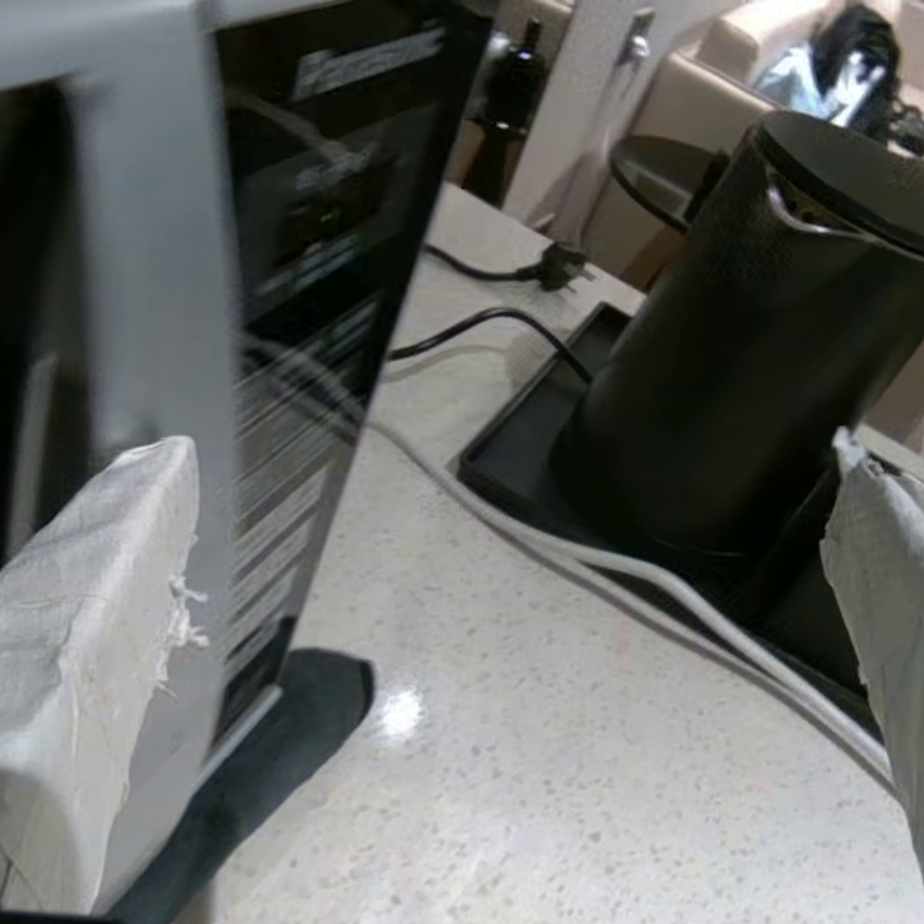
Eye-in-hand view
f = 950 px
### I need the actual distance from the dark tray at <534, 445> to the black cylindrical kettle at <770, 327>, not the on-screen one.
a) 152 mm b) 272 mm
a

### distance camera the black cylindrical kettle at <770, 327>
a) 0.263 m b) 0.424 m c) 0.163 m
b

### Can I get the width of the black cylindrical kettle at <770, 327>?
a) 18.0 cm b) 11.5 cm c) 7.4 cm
b

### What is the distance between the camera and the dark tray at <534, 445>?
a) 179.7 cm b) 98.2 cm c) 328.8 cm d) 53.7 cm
d

